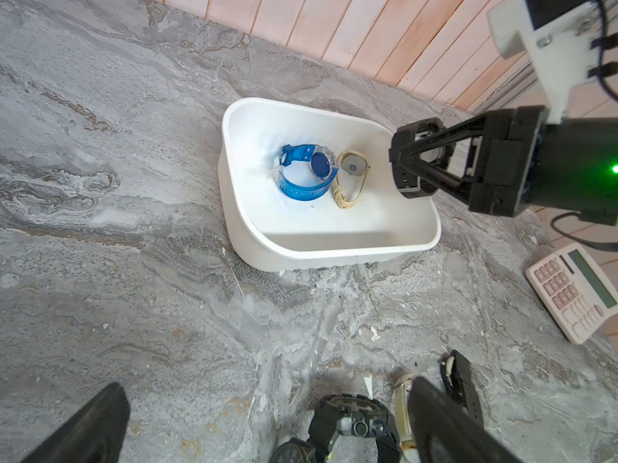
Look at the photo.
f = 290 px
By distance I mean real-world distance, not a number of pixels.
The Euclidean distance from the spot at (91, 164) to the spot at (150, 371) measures 17 centimeters.
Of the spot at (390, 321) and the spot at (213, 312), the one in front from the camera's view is the spot at (213, 312).
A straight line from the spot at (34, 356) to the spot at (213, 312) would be 12 centimeters long.
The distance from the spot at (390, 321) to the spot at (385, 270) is 6 centimeters.
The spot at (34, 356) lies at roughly 16 centimeters from the camera.
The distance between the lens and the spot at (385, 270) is 36 centimeters.
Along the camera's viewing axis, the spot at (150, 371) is 19 centimeters out.
